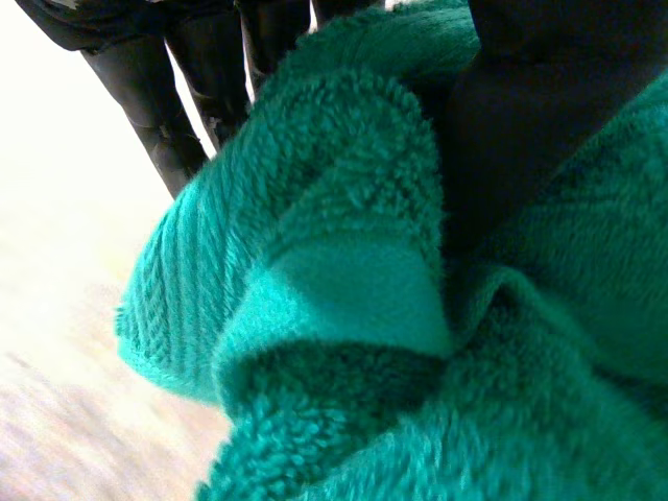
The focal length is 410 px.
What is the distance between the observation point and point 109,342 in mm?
463

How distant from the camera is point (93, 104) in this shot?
49.2 cm

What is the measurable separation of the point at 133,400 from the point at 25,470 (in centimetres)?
12.7

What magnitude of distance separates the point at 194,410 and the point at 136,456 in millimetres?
78

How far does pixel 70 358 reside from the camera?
456mm

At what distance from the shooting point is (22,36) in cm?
49.2

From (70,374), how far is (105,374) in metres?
0.038

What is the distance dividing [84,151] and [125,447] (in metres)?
0.345

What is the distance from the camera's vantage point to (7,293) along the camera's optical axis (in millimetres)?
455

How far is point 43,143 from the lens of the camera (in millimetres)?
479

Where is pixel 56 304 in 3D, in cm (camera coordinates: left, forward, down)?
(31.5, 46.0, 5.7)

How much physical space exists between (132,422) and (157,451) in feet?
0.142

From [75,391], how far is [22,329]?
0.092 meters

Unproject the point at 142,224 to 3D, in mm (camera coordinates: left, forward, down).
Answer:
(228, 483, -34)

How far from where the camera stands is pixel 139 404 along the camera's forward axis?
0.460 metres

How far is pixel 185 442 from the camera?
1.515ft

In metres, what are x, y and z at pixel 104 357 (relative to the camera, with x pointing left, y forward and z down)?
(0.261, 0.461, 0.117)

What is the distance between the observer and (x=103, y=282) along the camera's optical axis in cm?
47.0
